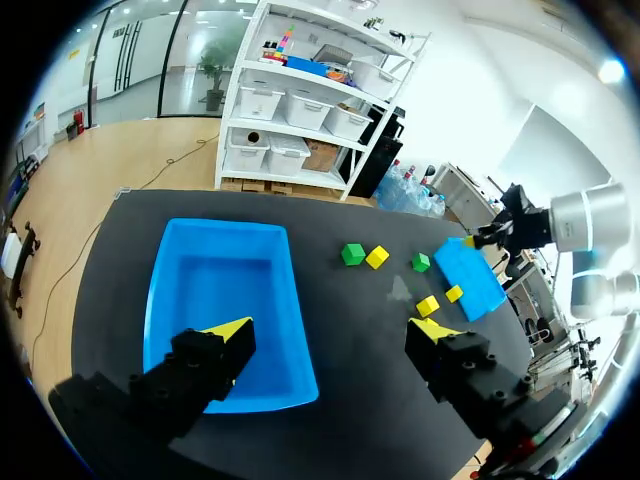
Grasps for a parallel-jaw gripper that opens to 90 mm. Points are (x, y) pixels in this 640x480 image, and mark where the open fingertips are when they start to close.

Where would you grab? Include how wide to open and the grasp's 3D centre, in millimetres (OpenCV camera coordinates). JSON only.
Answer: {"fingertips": [[412, 252], [424, 278]], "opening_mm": 79, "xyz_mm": [214, 50, 476]}

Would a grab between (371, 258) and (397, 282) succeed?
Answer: No

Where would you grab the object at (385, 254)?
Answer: [[362, 248], [388, 270]]

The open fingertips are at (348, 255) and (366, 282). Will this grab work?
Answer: No

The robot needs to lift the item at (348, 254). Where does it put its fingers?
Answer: [[342, 244], [358, 270]]

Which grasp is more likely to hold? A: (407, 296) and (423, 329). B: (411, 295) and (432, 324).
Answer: B

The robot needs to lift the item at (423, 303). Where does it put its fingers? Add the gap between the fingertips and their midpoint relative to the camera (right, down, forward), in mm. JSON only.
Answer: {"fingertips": [[412, 296], [437, 319]], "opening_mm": 79, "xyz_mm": [196, 131, 388]}

